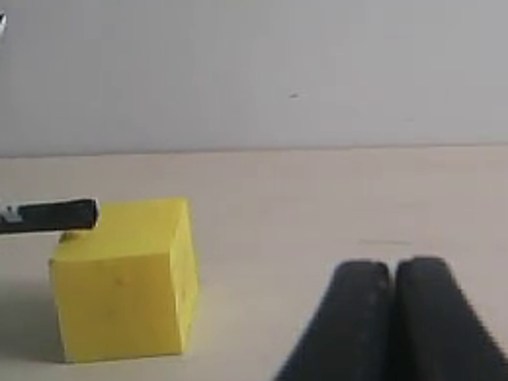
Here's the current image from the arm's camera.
> Looking at the cube, how wide is it (mm)? Just the number.
72
> Measure the cube seen at (124,280) to the marker seen at (22,215), straight line. Use mm. Just the number.
58
> Need depth of the cube from the camera. Use mm. Just the number.
450
